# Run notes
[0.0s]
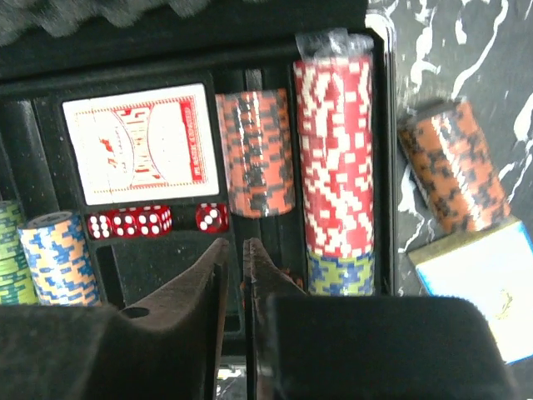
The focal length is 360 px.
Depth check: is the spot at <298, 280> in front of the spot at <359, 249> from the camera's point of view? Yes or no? no
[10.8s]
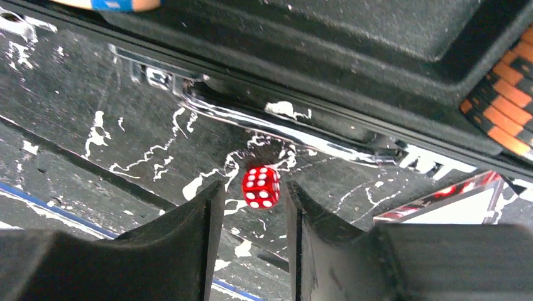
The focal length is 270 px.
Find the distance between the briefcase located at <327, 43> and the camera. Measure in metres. 0.089 m
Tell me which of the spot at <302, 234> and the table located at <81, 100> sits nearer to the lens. the spot at <302, 234>
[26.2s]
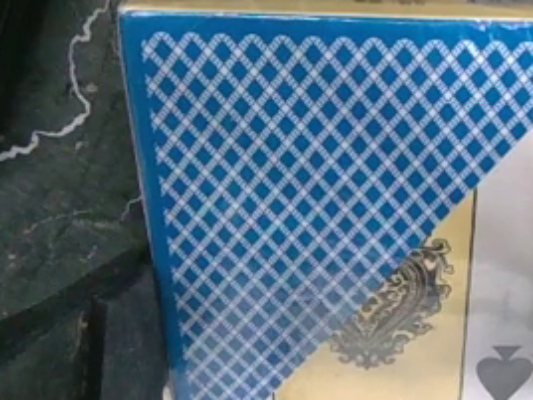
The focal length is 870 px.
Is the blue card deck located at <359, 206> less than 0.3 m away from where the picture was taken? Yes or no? yes
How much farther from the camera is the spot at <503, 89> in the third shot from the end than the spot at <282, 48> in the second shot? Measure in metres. 0.129 m
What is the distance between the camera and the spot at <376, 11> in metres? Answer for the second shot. 0.095 m
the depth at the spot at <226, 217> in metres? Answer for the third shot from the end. 0.229 m
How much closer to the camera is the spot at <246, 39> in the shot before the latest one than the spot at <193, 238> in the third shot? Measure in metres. 0.047 m
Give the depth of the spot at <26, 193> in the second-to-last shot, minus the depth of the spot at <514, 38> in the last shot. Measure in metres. 0.101 m
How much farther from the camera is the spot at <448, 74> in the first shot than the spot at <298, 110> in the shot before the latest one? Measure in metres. 0.084 m
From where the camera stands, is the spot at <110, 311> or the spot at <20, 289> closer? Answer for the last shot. the spot at <110, 311>
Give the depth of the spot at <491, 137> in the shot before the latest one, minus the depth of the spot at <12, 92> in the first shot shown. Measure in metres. -0.116 m
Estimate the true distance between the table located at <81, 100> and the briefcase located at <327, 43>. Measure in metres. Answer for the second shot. 0.131 m
